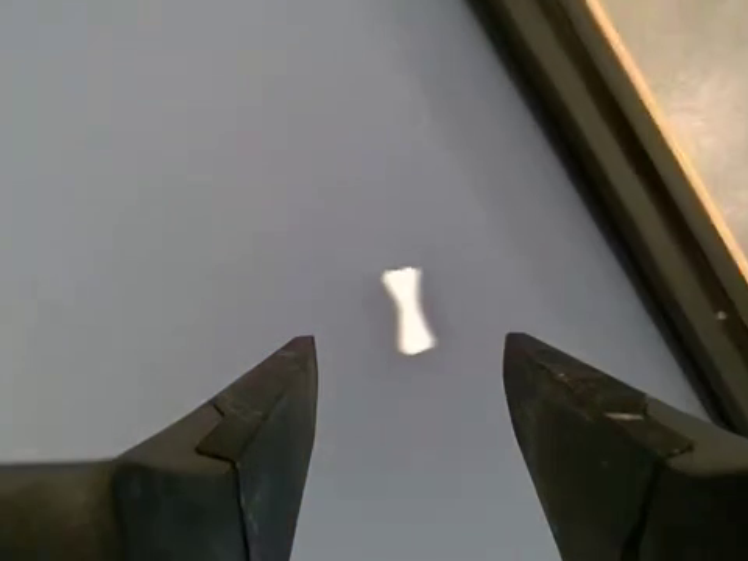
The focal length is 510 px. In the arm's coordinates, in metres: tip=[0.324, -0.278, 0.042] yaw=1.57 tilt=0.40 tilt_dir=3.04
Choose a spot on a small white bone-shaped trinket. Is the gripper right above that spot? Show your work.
Small white bone-shaped trinket: pixel (405, 312)
Where the gripper would land: (386, 347)
Offset right in the picture ≈ 0.006 m
Offset up in the picture ≈ 0.011 m
Picture right, in the arm's axes = (cos(yaw), sin(yaw)) = (cos(1.57), sin(1.57)) = (0.001, 1.000)
Picture up, in the arm's axes = (-sin(yaw), cos(yaw)) = (-1.000, 0.001)
Move = offset right * picture right + offset up * picture up = 0.006 * (0.001, 1.000) + 0.011 * (-1.000, 0.001) = (-0.011, 0.006) m
New position = tip + move = (0.324, -0.278) + (-0.011, 0.006) = (0.313, -0.272) m
Distance to move = sqrt((-0.011)^2 + 0.006^2) = 0.013 m
Lined up (within 0.02 m)? 0.013 < 0.02, so yes
